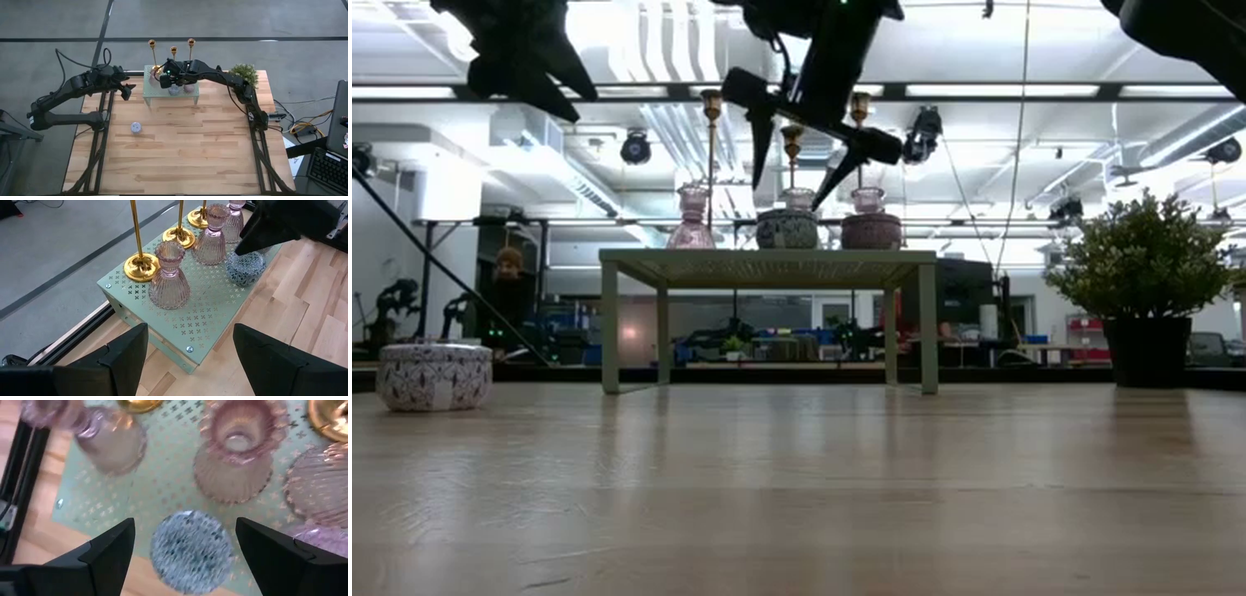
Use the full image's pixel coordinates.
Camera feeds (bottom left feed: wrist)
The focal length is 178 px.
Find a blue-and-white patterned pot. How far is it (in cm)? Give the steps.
Location: (189, 550)
Edges: (151, 557), (232, 547)
Size in pixels = √((232 - 151)² + (557 - 547)²) = 82 px
Physical size ≈ 6.2 cm
Distance = focal length × physical size / size in pixels = 178 × 6.2 / 82 = 13.5 cm
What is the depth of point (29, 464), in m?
0.392
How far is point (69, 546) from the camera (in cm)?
36.7
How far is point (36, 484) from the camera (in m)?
0.402
